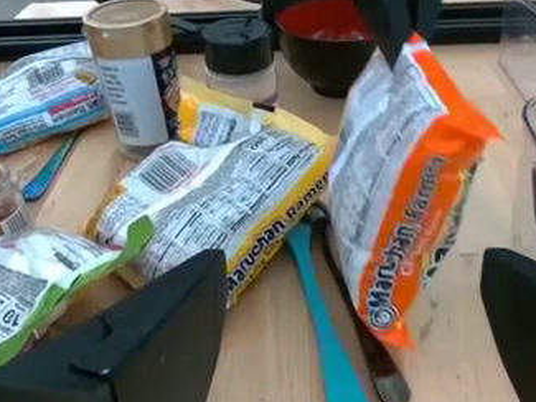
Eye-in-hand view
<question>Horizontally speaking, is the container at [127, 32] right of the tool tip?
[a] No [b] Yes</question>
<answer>a</answer>
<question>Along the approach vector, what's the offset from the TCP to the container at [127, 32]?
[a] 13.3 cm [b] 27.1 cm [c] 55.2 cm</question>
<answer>b</answer>
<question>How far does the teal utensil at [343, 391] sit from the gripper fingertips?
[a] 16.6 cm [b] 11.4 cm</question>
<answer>a</answer>
